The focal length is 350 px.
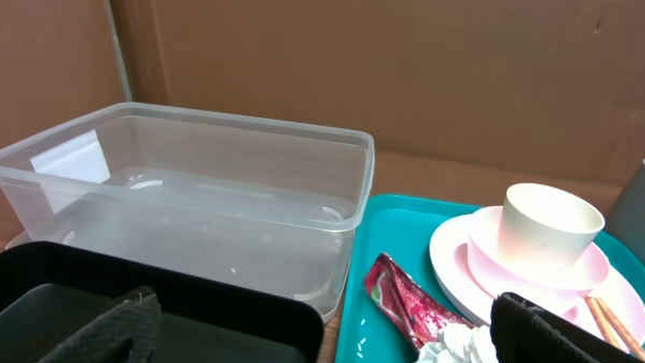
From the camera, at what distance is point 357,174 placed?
0.395 metres

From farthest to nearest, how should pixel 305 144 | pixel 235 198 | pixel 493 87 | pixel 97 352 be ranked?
pixel 493 87
pixel 235 198
pixel 305 144
pixel 97 352

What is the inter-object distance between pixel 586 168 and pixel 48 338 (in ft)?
2.337

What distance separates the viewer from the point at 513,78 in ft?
1.696

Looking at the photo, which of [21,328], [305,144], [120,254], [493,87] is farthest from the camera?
[493,87]

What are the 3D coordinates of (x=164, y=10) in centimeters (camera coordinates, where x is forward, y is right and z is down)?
(60.9, -27.6, -30.0)

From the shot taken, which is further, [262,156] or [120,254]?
[262,156]

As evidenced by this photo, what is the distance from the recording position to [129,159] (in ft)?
1.435

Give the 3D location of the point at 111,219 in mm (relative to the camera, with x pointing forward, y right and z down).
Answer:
(308, -187, 34)

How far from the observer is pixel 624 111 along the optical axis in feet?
1.645

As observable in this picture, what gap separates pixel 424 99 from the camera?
566 millimetres

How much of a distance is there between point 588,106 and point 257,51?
0.530m

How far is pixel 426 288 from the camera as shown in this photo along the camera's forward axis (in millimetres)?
327

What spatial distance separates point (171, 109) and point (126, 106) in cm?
5.7

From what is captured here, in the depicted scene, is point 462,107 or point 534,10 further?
point 462,107

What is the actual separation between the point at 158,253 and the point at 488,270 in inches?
11.53

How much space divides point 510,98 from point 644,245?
265 millimetres

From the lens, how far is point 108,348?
0.074 m

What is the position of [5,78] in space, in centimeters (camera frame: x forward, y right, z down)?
(49.3, -44.7, -14.6)

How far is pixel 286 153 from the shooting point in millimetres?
405

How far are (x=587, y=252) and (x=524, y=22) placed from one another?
33.8 cm

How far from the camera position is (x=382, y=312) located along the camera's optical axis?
0.300 m

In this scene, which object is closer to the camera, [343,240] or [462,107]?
[343,240]
